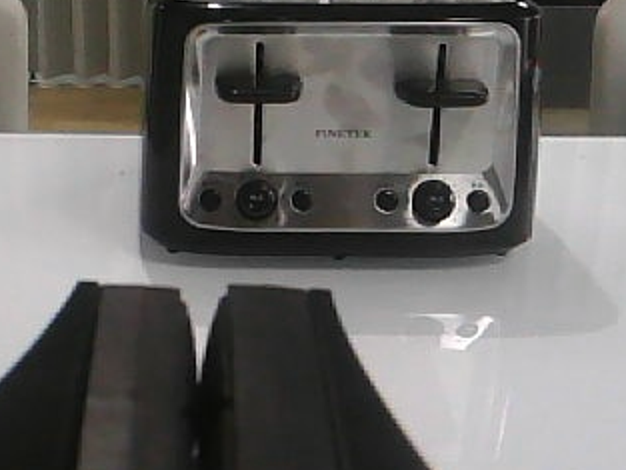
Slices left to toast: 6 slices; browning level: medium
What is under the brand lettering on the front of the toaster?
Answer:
A row of round knobs and buttons is under the lettering.
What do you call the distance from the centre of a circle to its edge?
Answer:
It is called the radius.
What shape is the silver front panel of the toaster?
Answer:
A rectangle with rounded corners
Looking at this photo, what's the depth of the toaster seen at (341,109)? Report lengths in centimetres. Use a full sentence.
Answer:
The camera sees the toaster seen at (341,109) at a depth of 63.0 cm.
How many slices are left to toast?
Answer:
There are 6 slices left to toast.
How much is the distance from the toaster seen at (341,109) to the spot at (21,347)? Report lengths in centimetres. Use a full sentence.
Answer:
Measured in 3D, the distance from the toaster seen at (341,109) to the spot at (21,347) is 24.7 cm.
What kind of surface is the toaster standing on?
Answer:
A shiny white tabletop
